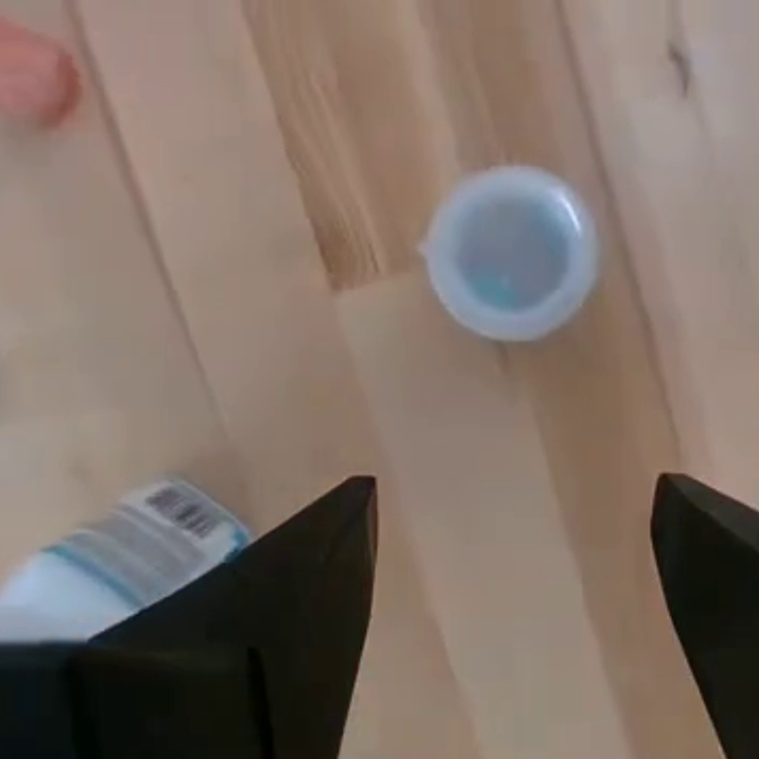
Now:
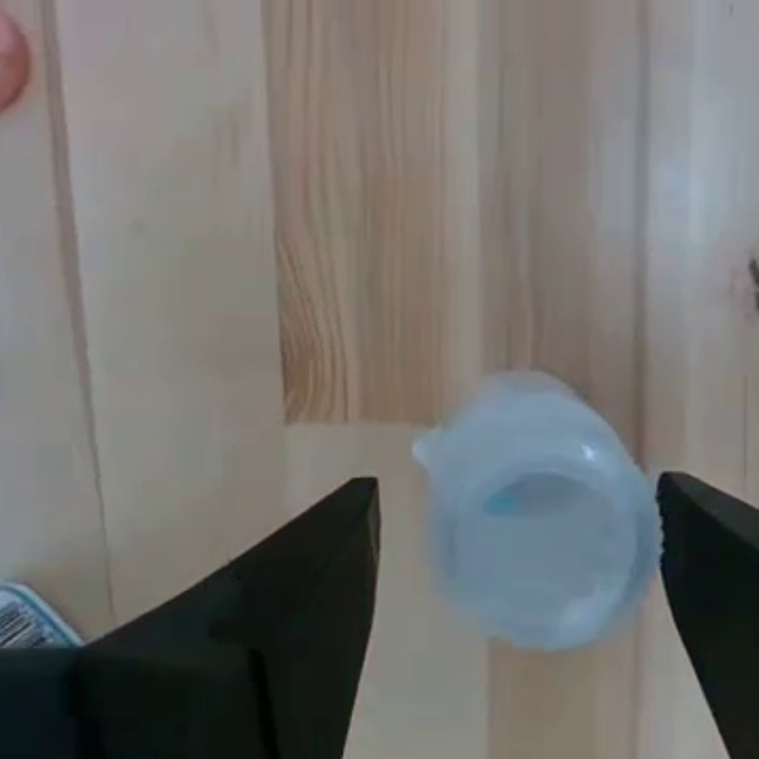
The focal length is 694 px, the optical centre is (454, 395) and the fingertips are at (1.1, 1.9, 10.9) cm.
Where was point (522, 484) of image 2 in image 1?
[506, 240]
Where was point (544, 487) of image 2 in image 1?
[524, 231]
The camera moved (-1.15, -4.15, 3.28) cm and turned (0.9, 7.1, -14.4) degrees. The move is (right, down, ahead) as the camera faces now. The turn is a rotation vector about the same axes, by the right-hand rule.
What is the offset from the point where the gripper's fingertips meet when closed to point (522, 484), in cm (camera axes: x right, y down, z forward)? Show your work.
Same point in image 1: (506, 240)
Lens distortion: small
Without the rotation = (506, 240) rotated by (-0.9, -7.1, 14.4) degrees = (456, 259)
Parallax in y = 259 - 484 = -225 px
Pixels from centre = 259 - 395 = -136 px
Depth = (focal length · move down - pixels from centre · move ahead) / parallax = (694 · (-4.15) - (-136) · 3.28) / (-225) = (-2880.1 - (-446.08)) / (-225) = -2434.02 / (-225) = 10.8 cm
Right of the camera = (x - centre x) · depth / focal length = (522 - 454) · 10.8 / 694 = 1.1 cm
Down from the camera = (y - centre y) · depth / focal length = (484 - 395) · 10.8 / 694 = 1.4 cm
Offset = (right, down, depth) - fingertips = (1.1, 1.4, 10.8) - (1.1, 1.9, 10.9) = (0.0, -0.5, -0.1) cm
Between the fingers? yes
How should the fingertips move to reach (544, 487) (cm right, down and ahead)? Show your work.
Same point in image 1: (524, 231)
Lens distortion: small
Without the rotation = (524, 231) rotated by (-0.9, -7.1, 14.4) degrees = (475, 255)
Parallax in y = 255 - 487 = -232 px
Pixels from centre = 255 - 395 = -140 px
Depth = (focal length · move down - pixels from centre · move ahead) / parallax = (694 · (-4.15) - (-140) · 3.28) / (-232) = (-2880.1 - (-459.2)) / (-232) = -2420.9 / (-232) = 10.4 cm
Right of the camera = (x - centre x) · depth / focal length = (544 - 454) · 10.4 / 694 = 1.3 cm
Down from the camera = (y - centre y) · depth / focal length = (487 - 395) · 10.4 / 694 = 1.4 cm
Offset = (right, down, depth) - fingertips = (1.3, 1.4, 10.4) - (1.1, 1.9, 10.9) = (0.2, -0.5, -0.5) cm
Between the fingers? yes
